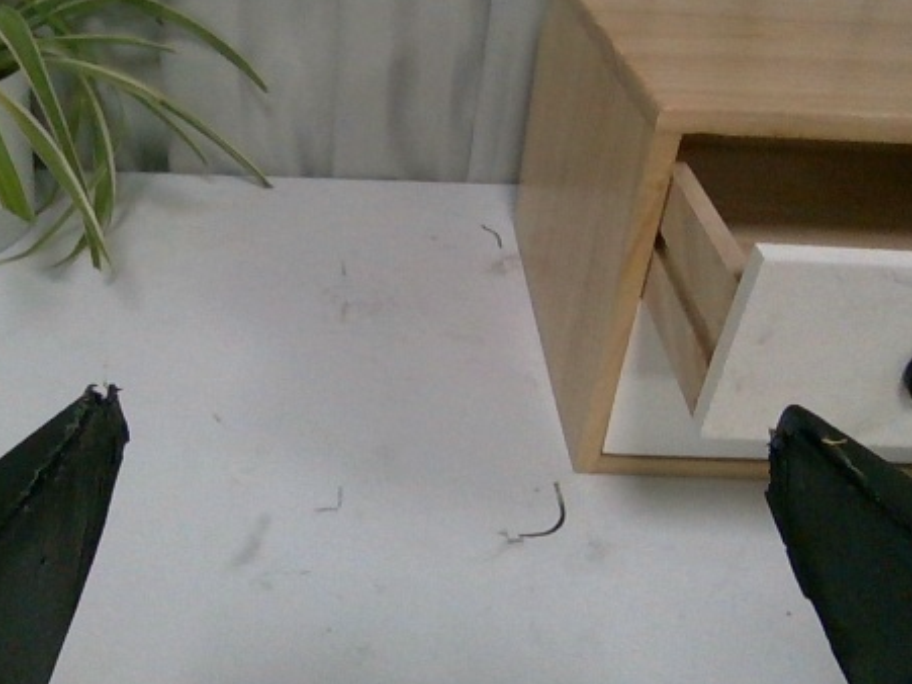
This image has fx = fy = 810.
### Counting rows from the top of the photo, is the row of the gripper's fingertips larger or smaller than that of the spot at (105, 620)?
smaller

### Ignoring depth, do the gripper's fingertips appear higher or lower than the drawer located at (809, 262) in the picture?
lower

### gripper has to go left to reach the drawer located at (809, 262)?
no

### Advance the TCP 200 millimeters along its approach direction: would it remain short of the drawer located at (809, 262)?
no

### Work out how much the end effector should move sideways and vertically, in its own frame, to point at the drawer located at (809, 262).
129 millimeters to the right / 63 millimeters down

